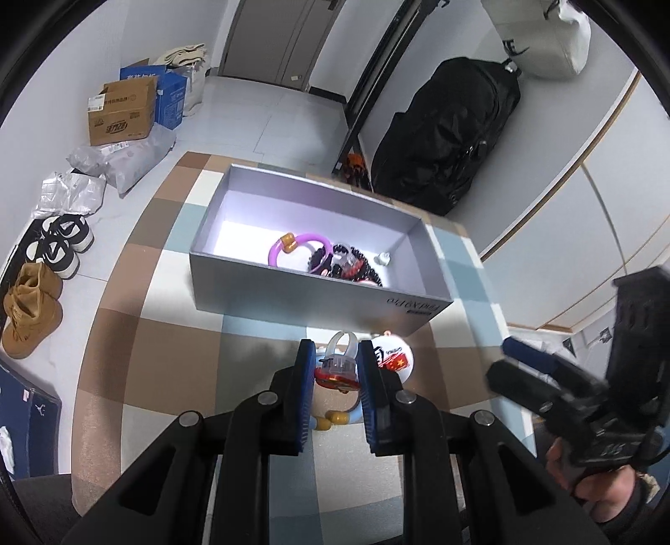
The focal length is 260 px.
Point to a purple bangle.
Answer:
(292, 247)

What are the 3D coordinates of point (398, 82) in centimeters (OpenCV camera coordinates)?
(30.5, -97.1, 92.5)

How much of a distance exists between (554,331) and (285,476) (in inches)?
62.16

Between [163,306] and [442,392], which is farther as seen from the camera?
[442,392]

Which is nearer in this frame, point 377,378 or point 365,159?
point 377,378

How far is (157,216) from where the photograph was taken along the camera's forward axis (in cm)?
19.1

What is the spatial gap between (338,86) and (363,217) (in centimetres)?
236.6

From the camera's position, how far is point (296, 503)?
0.117 metres

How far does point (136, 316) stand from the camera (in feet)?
0.467

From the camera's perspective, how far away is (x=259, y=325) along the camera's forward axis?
18.0cm

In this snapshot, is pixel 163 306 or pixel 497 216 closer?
pixel 163 306

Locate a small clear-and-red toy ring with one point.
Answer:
(338, 369)

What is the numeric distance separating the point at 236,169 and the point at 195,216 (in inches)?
2.64

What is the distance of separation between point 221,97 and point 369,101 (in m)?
1.176

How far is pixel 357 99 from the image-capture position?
5.482 feet

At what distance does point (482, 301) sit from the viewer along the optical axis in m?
0.301

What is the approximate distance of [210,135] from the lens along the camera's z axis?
0.989 metres

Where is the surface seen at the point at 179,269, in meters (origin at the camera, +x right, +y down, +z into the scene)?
(-0.121, -0.013, 0.176)

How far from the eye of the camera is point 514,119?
361mm
